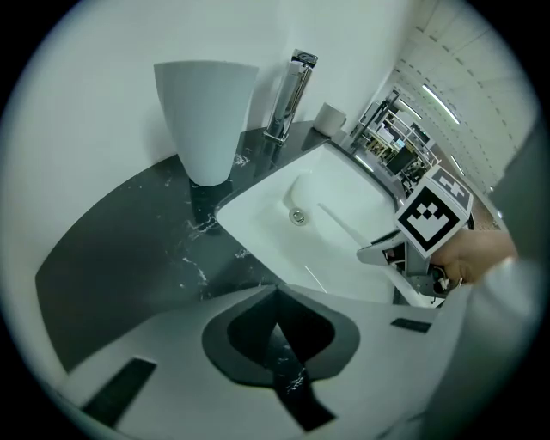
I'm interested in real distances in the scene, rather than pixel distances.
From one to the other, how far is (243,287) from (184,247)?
0.264 ft

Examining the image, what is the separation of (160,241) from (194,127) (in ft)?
0.43

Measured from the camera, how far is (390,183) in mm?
451

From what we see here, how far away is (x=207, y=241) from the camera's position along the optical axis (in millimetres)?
141

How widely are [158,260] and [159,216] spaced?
0.190 ft

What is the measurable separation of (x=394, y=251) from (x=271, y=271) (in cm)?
20.2

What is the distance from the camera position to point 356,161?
1.413ft

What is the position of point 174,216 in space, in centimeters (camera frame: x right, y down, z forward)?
(-12.7, -0.5, 14.0)

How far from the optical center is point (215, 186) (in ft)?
0.58

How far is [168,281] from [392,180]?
808 mm

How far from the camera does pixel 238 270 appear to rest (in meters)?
0.14

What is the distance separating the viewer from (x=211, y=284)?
0.12m

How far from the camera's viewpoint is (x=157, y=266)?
0.354 feet

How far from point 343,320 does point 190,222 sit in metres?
0.17

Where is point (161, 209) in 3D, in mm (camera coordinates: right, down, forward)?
(-150, -14, 138)

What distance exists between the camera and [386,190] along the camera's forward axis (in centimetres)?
41.1

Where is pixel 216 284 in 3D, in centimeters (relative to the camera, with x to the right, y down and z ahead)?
(-6.2, 6.8, 12.2)

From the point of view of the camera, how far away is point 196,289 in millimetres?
113
